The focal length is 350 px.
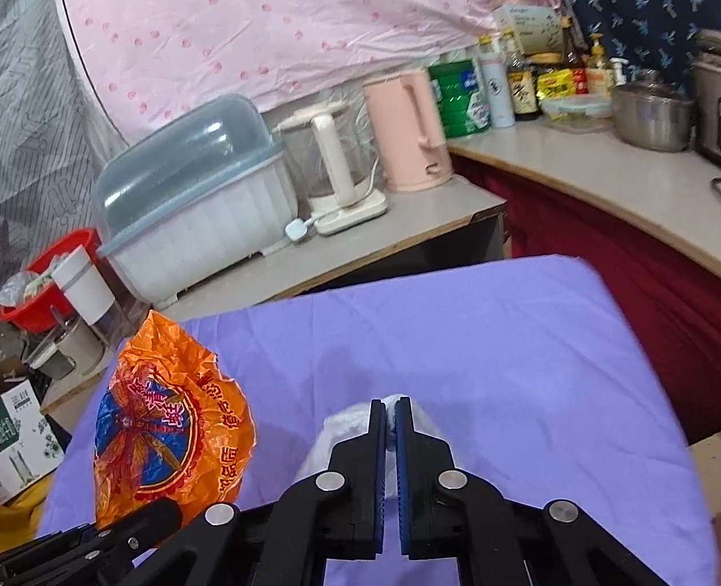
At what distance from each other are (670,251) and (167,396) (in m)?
0.526

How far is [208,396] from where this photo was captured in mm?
176

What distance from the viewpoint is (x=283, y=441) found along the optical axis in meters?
0.267

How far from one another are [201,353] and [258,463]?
4.88 inches

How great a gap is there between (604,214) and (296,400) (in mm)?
479

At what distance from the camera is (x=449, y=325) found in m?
0.320

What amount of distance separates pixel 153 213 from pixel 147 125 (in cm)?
27.8

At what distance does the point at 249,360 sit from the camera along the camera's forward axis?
0.362 meters

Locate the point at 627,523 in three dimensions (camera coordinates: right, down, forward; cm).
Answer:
(15.8, 13.5, 13.3)

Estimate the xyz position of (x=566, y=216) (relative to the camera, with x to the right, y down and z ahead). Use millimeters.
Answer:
(351, -139, 532)

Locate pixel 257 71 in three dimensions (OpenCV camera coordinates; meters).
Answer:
(-0.231, -0.485, 0.644)

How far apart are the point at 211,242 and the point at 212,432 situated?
19.21 inches

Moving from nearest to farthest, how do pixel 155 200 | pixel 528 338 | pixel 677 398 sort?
pixel 528 338 < pixel 677 398 < pixel 155 200

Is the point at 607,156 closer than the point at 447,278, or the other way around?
the point at 447,278

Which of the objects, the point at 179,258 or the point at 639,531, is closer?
the point at 639,531

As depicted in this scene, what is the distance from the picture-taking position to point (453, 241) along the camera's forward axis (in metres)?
0.584

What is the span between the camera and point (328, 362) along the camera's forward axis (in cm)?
32.7

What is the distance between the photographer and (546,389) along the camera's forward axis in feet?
0.767

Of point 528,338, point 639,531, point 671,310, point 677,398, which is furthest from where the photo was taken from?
point 677,398

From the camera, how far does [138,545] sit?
100mm

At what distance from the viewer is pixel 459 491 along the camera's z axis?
6.7 centimetres

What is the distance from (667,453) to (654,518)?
49mm

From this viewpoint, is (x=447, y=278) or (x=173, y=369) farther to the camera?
(x=447, y=278)
